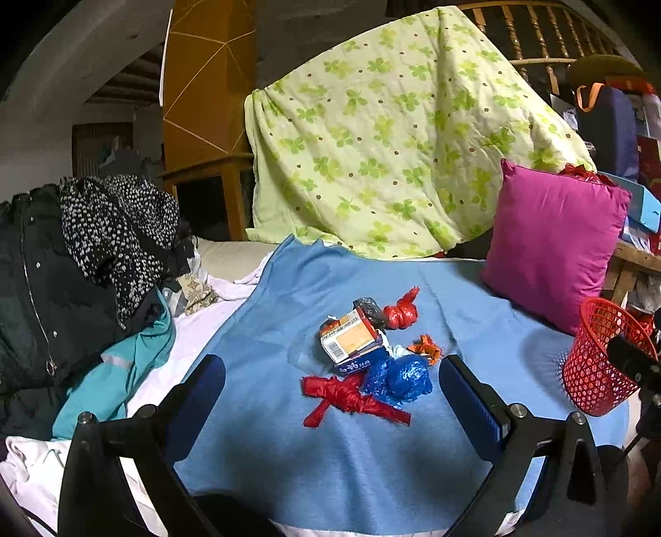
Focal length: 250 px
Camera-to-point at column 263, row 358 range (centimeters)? It's about 46.4 cm away.
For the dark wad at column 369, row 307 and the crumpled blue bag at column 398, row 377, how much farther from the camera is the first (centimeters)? Estimated 9.2 cm.
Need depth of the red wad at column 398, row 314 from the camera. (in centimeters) The depth is 50.8 cm.
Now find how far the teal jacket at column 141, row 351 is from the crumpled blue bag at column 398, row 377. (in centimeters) Roughly 49.6 cm.
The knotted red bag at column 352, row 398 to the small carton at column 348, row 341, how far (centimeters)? approx 9.4 cm
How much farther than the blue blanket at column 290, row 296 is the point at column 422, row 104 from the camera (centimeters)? Around 19.5 cm, I think.
